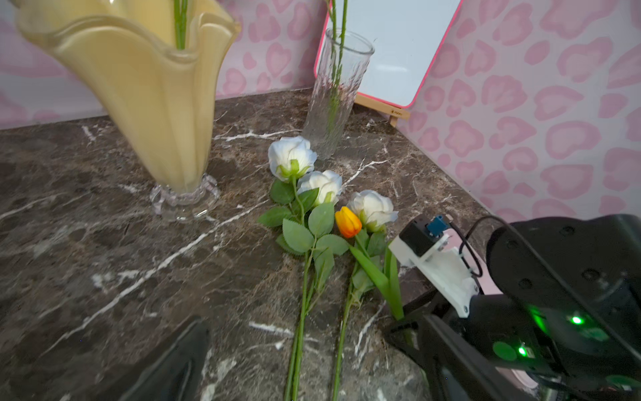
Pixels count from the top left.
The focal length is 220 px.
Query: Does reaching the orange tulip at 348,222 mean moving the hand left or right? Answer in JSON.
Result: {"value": "right"}
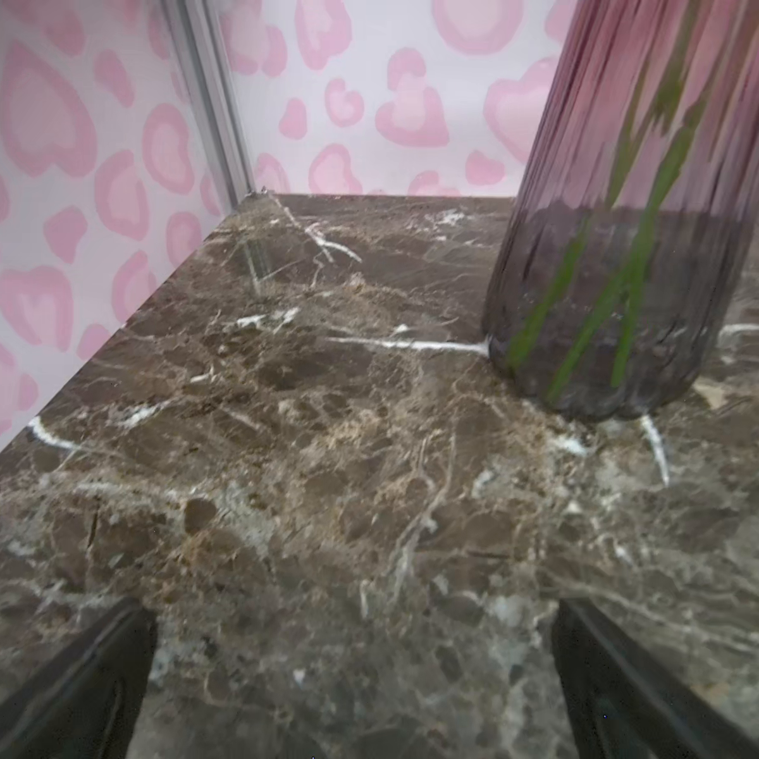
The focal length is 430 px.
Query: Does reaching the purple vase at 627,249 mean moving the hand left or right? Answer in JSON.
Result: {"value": "right"}
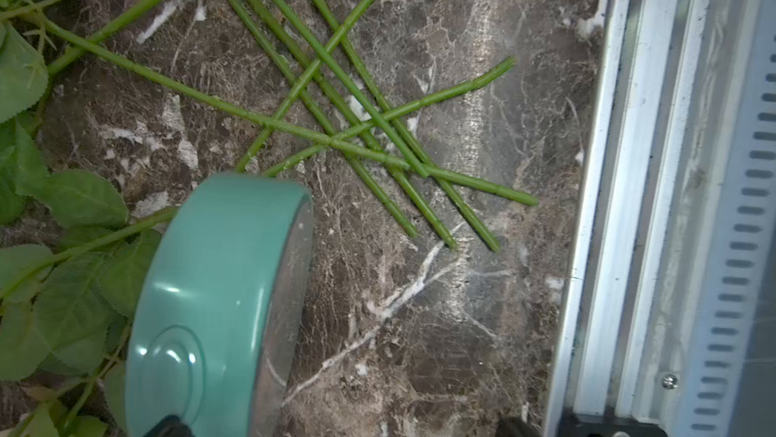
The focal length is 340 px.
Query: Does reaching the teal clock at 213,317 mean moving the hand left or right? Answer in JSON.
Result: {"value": "left"}
